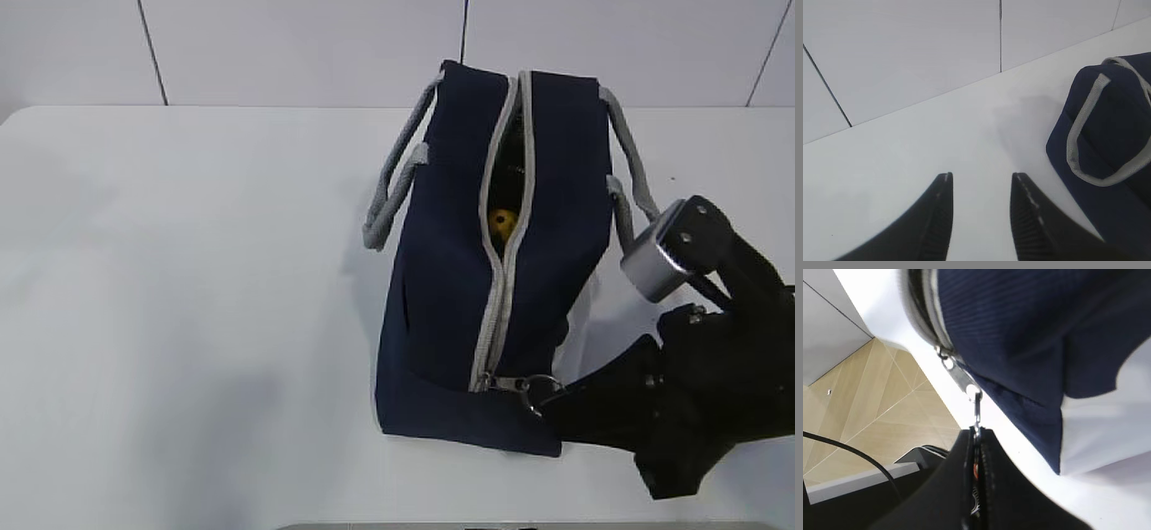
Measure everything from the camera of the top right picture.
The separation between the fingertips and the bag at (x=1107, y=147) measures 28.2 centimetres.
